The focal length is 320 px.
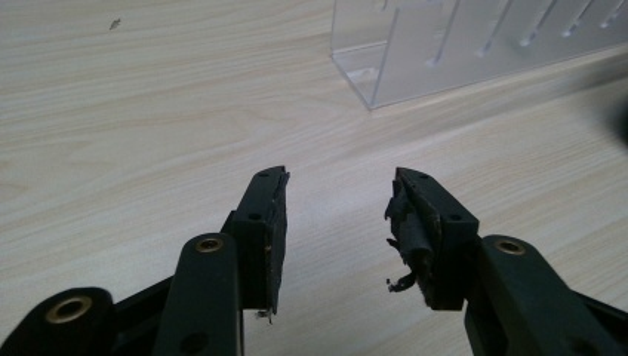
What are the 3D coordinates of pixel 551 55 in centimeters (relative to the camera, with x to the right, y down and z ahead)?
(18.1, -9.3, 24.3)

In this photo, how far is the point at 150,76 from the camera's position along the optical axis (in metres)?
0.217

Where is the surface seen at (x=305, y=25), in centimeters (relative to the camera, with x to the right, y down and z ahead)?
(-0.7, -12.6, 26.5)

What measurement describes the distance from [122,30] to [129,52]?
0.032 meters

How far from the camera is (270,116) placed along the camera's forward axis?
202mm

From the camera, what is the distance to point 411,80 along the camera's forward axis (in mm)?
201

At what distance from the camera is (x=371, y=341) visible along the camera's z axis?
5.14 inches

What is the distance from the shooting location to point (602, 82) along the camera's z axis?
245 mm

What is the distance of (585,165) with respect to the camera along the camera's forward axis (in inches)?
7.64

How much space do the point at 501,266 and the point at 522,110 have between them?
0.655ft

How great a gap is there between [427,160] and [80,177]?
0.190 metres

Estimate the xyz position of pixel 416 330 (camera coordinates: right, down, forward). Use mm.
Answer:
(43, 63, 134)

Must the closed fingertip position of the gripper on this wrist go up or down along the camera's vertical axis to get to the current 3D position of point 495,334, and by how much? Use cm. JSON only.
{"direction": "down", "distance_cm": 2.5}

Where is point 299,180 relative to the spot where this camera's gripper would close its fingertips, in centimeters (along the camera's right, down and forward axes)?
(-1.7, -0.6, 6.2)

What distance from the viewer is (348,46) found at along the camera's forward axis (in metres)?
0.244

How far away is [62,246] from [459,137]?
22.1 cm

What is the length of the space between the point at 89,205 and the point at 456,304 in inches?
6.60

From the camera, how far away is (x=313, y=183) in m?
0.174

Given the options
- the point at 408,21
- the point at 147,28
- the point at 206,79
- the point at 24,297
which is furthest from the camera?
the point at 147,28

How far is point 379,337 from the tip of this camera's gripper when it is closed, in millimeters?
63

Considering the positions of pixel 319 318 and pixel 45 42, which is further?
pixel 45 42

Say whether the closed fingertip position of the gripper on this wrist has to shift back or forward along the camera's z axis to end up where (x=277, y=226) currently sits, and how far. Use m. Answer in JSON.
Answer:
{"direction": "back", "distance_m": 0.028}

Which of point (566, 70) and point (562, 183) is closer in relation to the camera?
point (562, 183)

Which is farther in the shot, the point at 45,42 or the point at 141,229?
the point at 45,42

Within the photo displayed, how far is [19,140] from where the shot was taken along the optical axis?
0.179 m

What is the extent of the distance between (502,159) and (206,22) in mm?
241

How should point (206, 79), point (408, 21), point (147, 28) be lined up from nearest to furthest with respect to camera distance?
point (408, 21) → point (206, 79) → point (147, 28)
